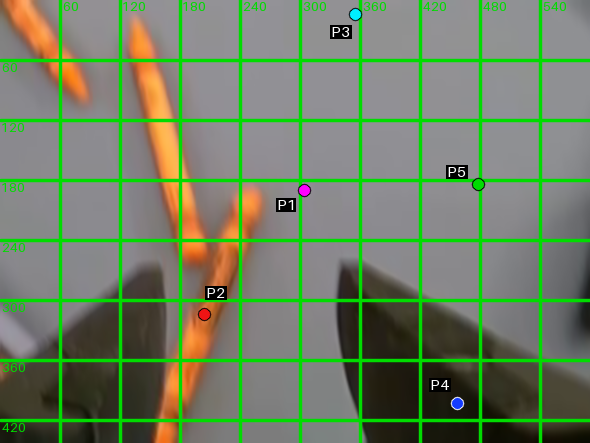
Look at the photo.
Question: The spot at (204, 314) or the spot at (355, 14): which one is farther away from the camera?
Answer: the spot at (355, 14)

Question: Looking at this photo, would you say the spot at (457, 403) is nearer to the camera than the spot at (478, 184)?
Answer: yes

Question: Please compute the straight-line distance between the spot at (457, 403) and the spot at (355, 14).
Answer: 20 cm

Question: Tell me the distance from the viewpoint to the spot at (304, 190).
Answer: 21 cm

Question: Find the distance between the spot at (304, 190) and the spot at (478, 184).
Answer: 6 cm

